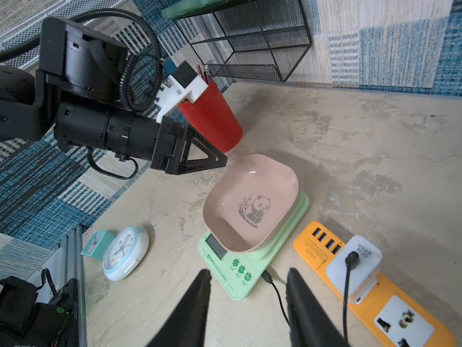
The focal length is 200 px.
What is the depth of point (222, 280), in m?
0.31
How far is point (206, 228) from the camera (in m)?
0.40
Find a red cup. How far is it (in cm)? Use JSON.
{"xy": [210, 116], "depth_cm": 45.4}
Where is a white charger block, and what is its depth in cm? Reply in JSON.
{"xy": [364, 273], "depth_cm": 17.6}
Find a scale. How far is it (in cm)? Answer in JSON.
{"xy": [237, 269], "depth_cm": 30.3}
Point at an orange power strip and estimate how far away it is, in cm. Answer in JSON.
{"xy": [318, 252], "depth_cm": 25.3}
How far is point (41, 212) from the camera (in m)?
0.59
